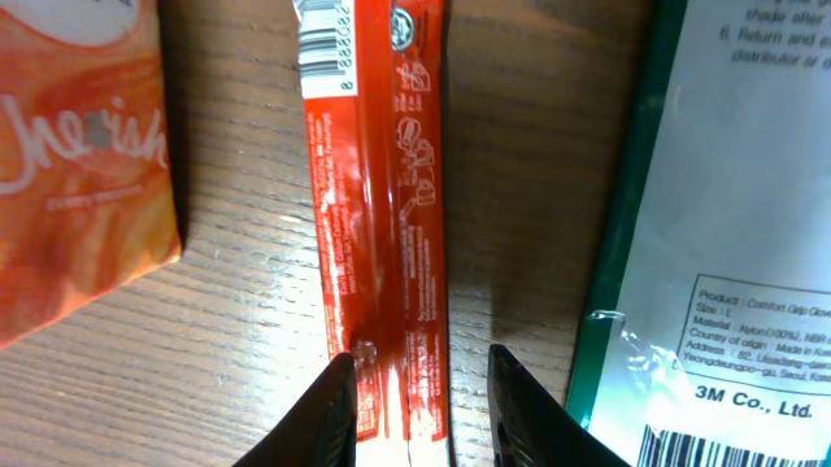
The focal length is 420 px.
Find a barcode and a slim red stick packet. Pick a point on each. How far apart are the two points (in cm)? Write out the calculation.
Barcode: pixel (318, 43), depth ≈ 8.1 cm
Slim red stick packet: pixel (370, 39), depth ≈ 8.2 cm
Difference across the image ≈ 1.0 cm
Depth difference = 8.2 - 8.1 = 0.1 cm
Total distance = √(difference across the image² + depth difference²) = √(1.0² + 0.1²) = 1.0 cm
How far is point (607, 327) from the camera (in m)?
0.098
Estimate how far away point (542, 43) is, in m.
0.089
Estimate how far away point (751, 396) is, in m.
0.092
